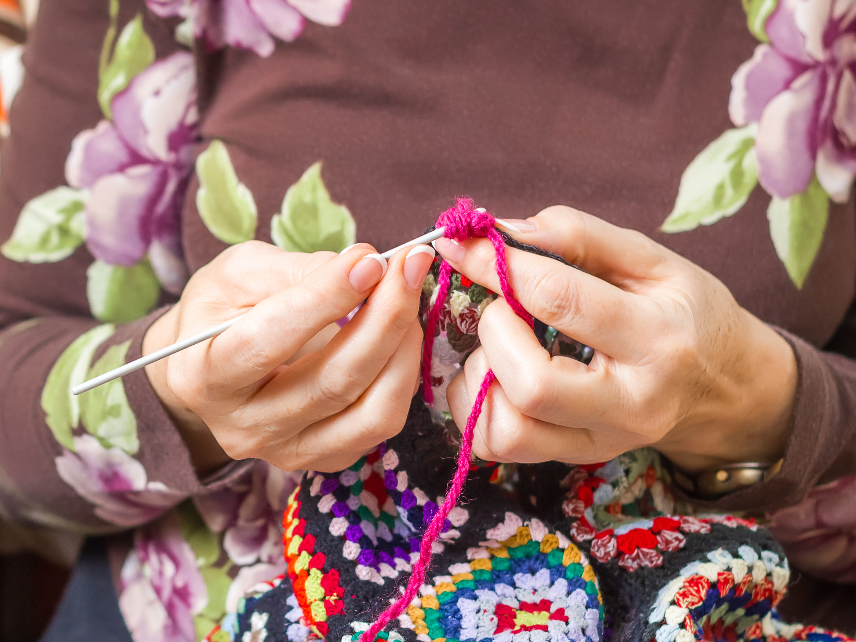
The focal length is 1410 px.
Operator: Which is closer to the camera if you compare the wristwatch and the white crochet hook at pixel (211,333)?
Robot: That's the white crochet hook.
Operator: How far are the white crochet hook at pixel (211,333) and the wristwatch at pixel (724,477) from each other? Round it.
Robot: Roughly 21 cm in a straight line.
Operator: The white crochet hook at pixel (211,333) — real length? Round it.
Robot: I'd say 13 cm.
